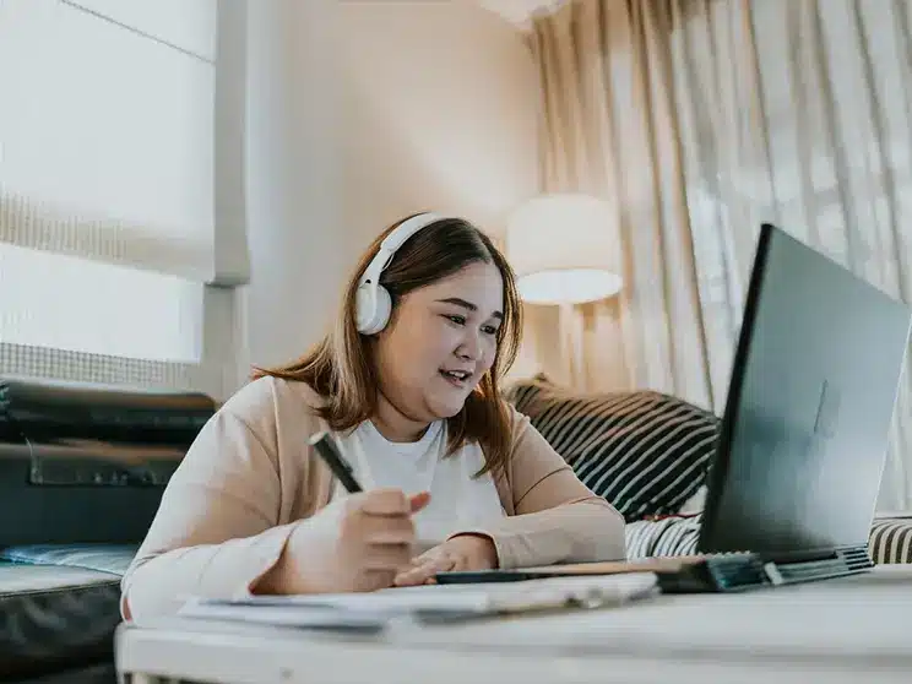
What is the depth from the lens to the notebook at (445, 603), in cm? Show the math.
Edge pixels: (178, 615), (656, 585)
True size parallel to the image plane ~ 24.4 cm
Size in the image = sqrt((656 - 178)**2 + (615 - 585)**2) = 479 px
Focal length ~ 940 px
Depth = focal length * true size / size in the image = 940 * 24.4 / 479 = 47.9 cm
